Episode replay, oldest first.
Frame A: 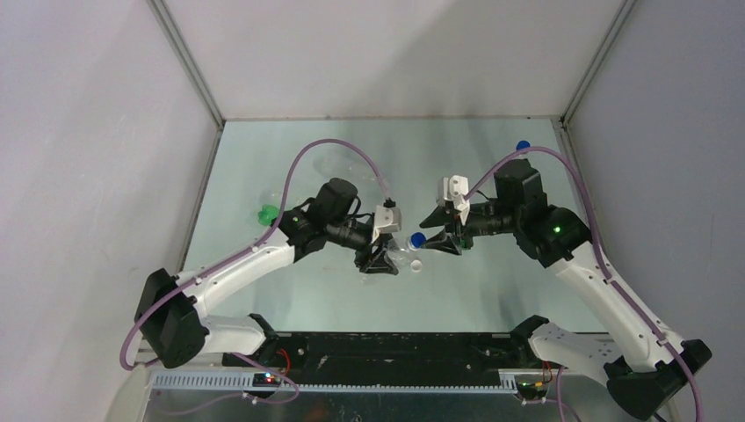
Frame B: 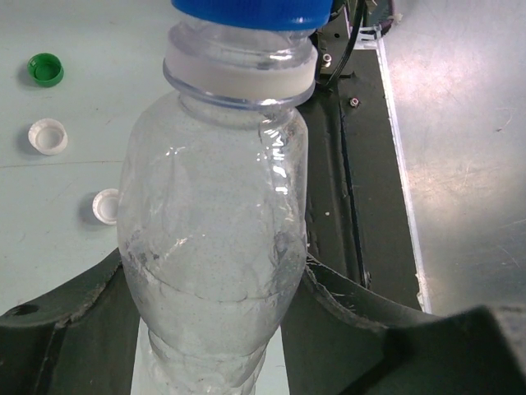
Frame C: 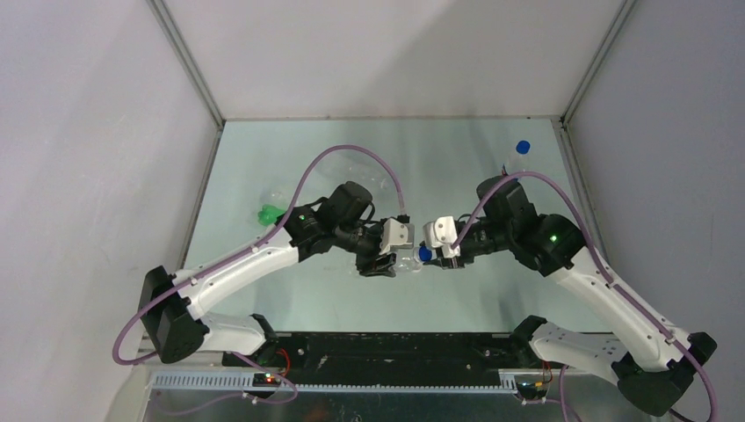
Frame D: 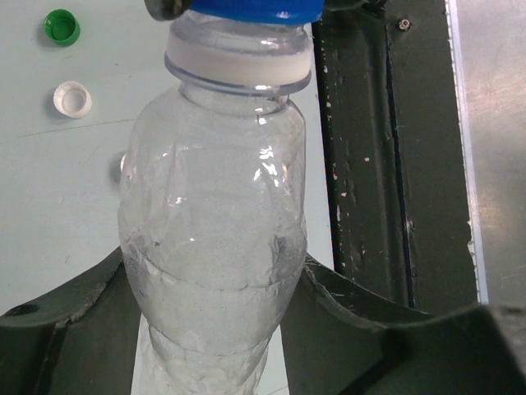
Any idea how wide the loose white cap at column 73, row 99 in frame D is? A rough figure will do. approx. 4 centimeters
